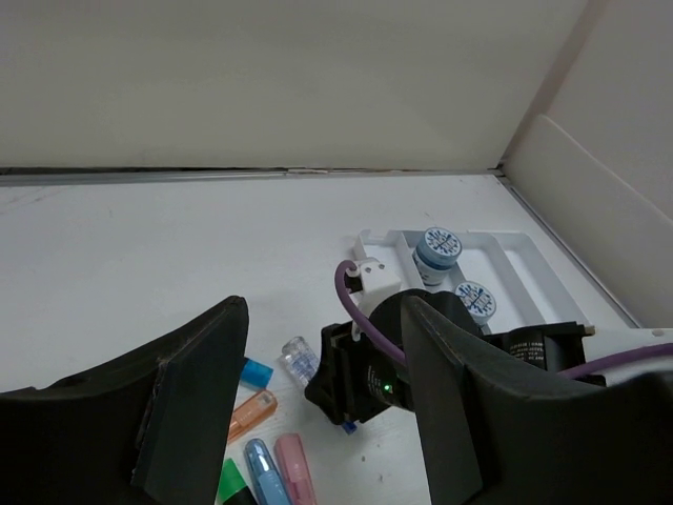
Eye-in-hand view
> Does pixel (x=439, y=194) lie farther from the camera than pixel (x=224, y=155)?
Yes.
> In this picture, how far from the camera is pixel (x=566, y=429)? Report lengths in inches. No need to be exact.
2 inches.
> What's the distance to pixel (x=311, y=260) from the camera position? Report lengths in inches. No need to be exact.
25 inches.
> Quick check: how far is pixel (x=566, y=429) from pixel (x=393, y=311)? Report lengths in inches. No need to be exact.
11 inches.
